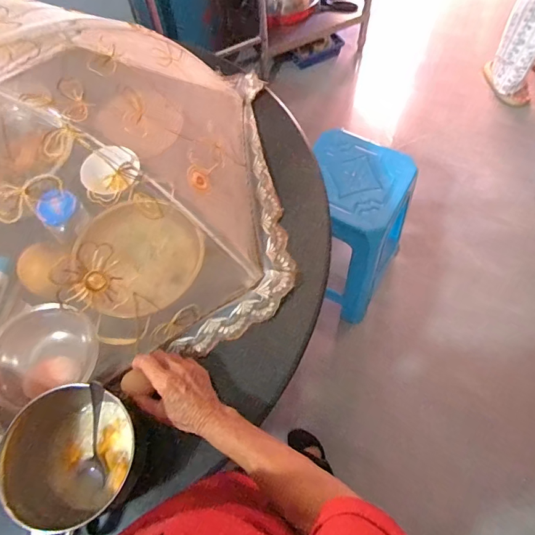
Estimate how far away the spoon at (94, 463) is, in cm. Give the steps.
Edges: (93, 381), (93, 486)
Real size across the view: about 12.4 cm
Apparent size = 486 - 381 = 105 px
Focal length: about 420 px
Distance from the camera = focal length * real size / apparent size = 420 * 12.4 / 105 = 49.6 cm
